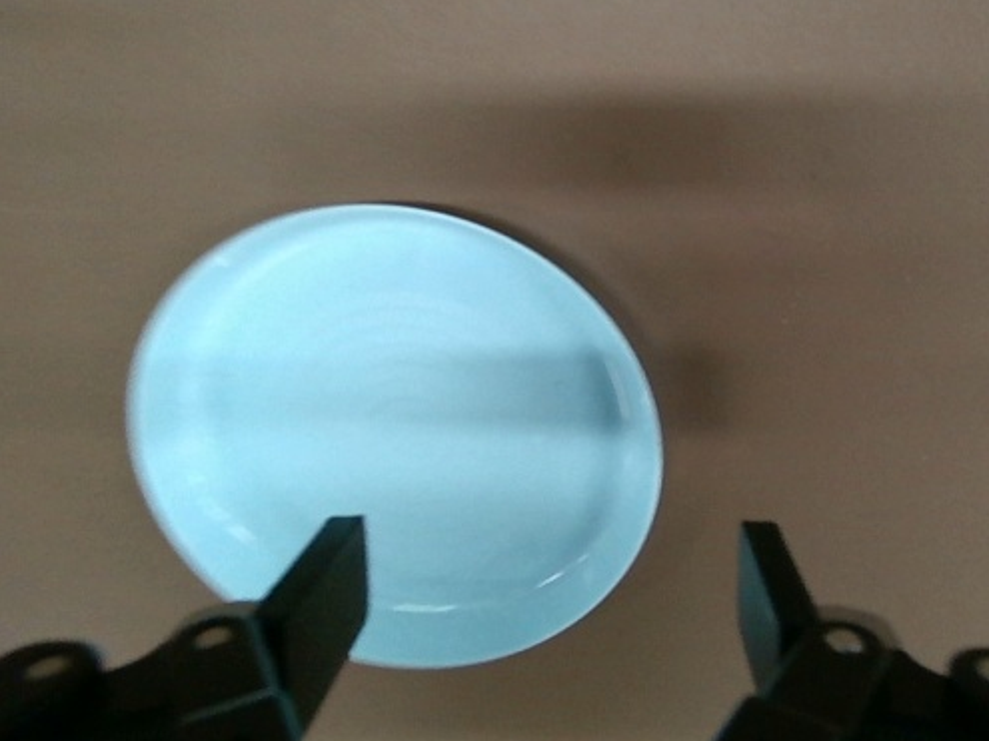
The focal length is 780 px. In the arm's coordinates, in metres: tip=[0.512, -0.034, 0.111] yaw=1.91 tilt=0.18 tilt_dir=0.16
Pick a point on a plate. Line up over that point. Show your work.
Plate: pixel (386, 362)
Spot straight below the gripper: (585, 354)
Error right in the image: about -0.071 m
Error up in the image: about -0.005 m
Image right, in the arm's axes = (cos(yaw), sin(yaw)) = (cos(1.91), sin(1.91)) = (-0.333, 0.943)
Image up, in the arm's axes = (-sin(yaw), cos(yaw)) = (-0.943, -0.333)
Move = error right * image right + error up * image up = -0.071 * (-0.333, 0.943) + (-0.005) * (-0.943, -0.333) = (0.028, -0.065) m
Goal = tip + move = (0.512, -0.034) + (0.028, -0.065) = (0.540, -0.099) m
Distance to move = sqrt(0.028^2 + (-0.065)^2) = 0.071 m
Lined up before the move (within 0.02 m)? 0.071 >= 0.02, so no
